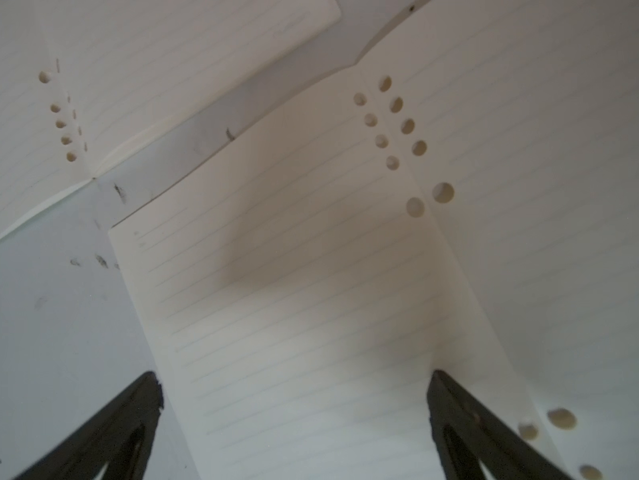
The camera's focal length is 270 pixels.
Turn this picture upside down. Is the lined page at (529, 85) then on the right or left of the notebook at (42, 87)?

Left

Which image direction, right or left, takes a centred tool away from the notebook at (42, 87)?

Right

